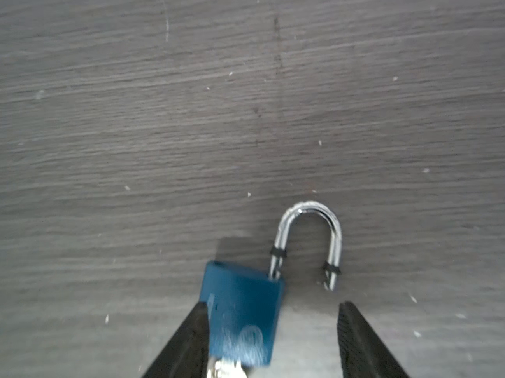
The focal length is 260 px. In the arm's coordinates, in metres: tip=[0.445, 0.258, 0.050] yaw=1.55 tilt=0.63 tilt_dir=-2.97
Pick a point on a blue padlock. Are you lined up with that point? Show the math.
Blue padlock: pixel (242, 295)
Spot straight below the gripper: (280, 293)
Offset right in the image ≈ -0.017 m
Offset up in the image ≈ -0.001 m
Image right, in the arm's axes = (cos(yaw), sin(yaw)) = (cos(1.55), sin(1.55)) = (0.021, 1.000)
Image up, in the arm's axes = (-sin(yaw), cos(yaw)) = (-1.000, 0.021)
Move = offset right × image right + offset up × image up = -0.017 × (0.021, 1.000) + (-0.001) × (-1.000, 0.021) = (0.001, -0.017) m
Goal = tip + move = (0.445, 0.258) + (0.001, -0.017) = (0.446, 0.241) m
Length of the move = √(0.001² + (-0.017)²) = 0.017 m
Lined up (within 0.02 m)? 0.017 < 0.02, so yes
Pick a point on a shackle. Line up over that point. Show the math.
Shackle: pixel (304, 207)
Spot straight below the gripper: (280, 293)
Offset right in the image ≈ 0.011 m
Offset up in the image ≈ 0.035 m
Image right, in the arm's axes = (cos(yaw), sin(yaw)) = (cos(1.55), sin(1.55)) = (0.021, 1.000)
Image up, in the arm's axes = (-sin(yaw), cos(yaw)) = (-1.000, 0.021)
Move = offset right × image right + offset up × image up = 0.011 × (0.021, 1.000) + 0.035 × (-1.000, 0.021) = (-0.035, 0.012) m
Goal = tip + move = (0.445, 0.258) + (-0.035, 0.012) = (0.410, 0.270) m
Length of the move = √((-0.035)² + 0.012²) = 0.037 m
Lined up before the move (within 0.02 m)? 0.037 ≥ 0.02, so no
